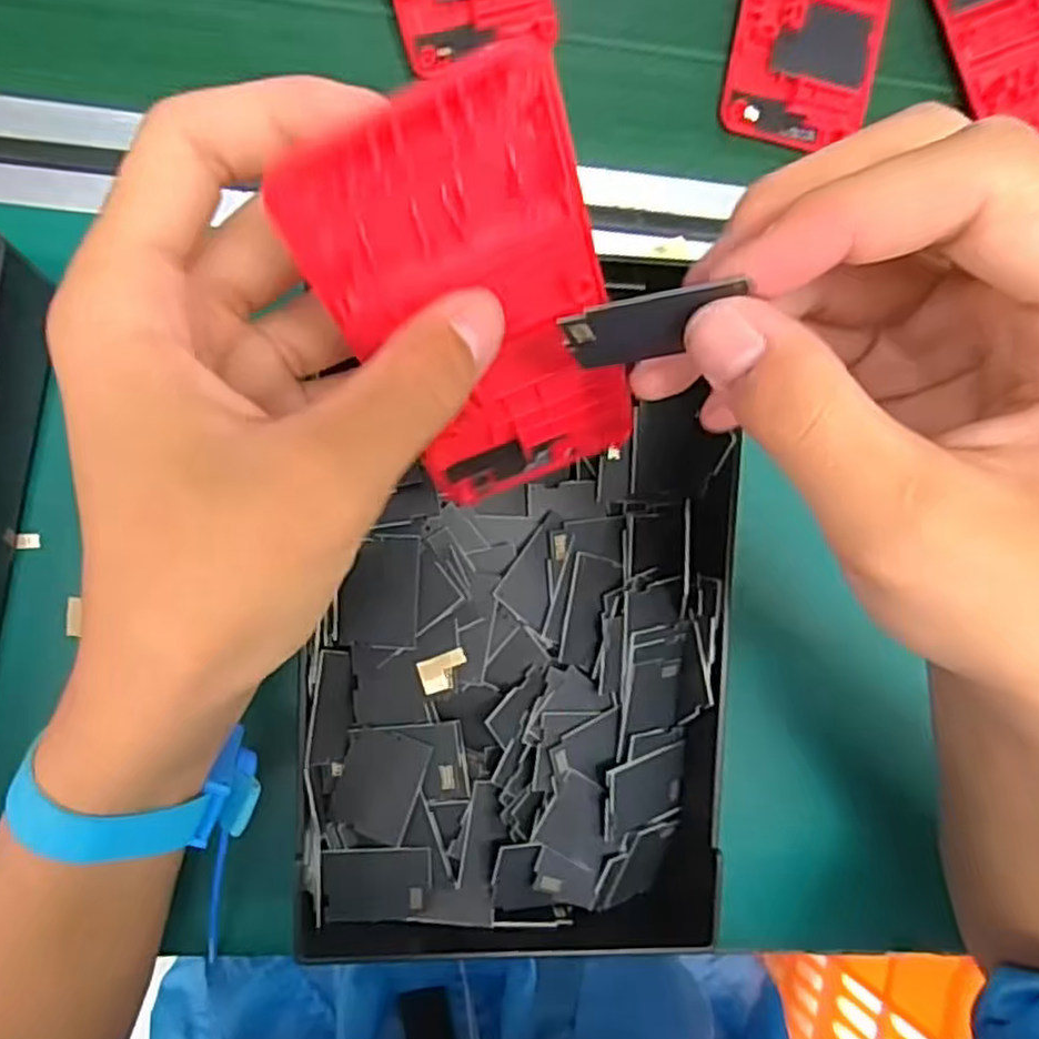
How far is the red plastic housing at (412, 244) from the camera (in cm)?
19.7
